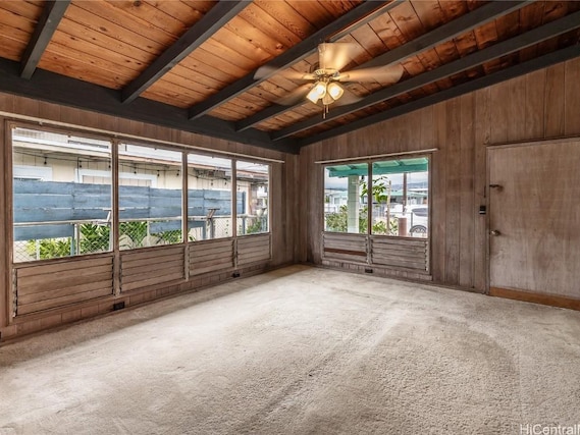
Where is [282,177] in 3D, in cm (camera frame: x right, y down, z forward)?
(-16, -83, 611)

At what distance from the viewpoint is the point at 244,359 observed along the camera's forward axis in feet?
8.09

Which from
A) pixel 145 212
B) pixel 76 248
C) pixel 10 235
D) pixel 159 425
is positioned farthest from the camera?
pixel 145 212

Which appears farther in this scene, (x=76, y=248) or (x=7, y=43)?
(x=76, y=248)

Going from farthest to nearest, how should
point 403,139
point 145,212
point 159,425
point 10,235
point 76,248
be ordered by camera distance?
point 403,139 > point 145,212 > point 76,248 > point 10,235 > point 159,425

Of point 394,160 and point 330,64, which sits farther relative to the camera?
point 394,160

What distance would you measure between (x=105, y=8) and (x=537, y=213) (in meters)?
5.31

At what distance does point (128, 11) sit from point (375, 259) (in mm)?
4893

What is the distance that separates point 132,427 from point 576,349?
11.8 ft

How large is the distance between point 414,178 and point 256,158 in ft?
9.25

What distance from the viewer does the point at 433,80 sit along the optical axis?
155 inches

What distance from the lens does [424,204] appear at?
16.6ft

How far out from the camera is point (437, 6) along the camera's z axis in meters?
2.80

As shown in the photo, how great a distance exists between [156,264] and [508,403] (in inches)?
150

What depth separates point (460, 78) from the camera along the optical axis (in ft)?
14.3

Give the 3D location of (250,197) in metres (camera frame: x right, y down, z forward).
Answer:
(-0.79, -0.40, 5.75)

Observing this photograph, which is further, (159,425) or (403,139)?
(403,139)

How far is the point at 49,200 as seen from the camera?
10.2ft

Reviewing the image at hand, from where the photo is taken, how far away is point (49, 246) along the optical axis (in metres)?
3.16

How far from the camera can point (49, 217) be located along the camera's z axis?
313 cm

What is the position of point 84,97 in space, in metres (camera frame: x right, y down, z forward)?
(-2.25, -1.31, 3.10)

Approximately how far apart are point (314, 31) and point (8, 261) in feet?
12.1

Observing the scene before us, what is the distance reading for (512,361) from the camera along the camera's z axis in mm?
2492
